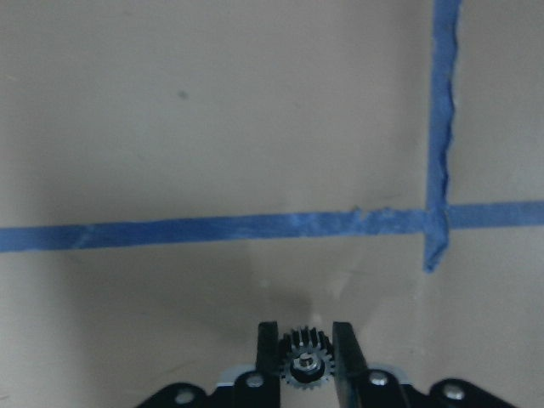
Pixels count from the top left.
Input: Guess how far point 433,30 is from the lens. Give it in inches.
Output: About 5 inches from the camera.
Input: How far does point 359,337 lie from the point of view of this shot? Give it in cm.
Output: The depth is 17 centimetres.
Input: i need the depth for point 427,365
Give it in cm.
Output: I'd say 17 centimetres.
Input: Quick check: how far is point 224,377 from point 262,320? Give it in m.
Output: Straight line: 0.03 metres.
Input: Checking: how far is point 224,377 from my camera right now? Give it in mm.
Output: It's roughly 166 millimetres from the lens.
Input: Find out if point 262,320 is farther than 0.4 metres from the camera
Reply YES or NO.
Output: NO
